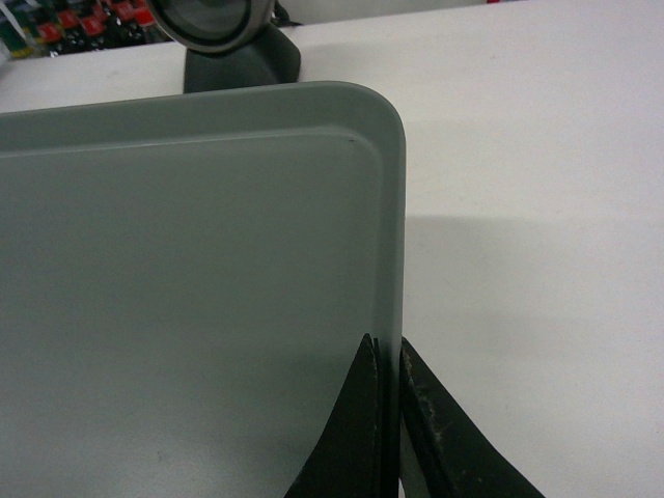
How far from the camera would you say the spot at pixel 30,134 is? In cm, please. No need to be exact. 18 cm, roughly.
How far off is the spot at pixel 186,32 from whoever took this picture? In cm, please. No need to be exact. Approximately 32 cm.
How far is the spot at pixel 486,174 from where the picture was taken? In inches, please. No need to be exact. It's roughly 11 in from the lens.
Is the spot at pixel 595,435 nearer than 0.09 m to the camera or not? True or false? false
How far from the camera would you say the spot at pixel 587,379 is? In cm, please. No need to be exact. It's roughly 18 cm from the lens.
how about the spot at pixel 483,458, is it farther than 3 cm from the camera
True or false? true
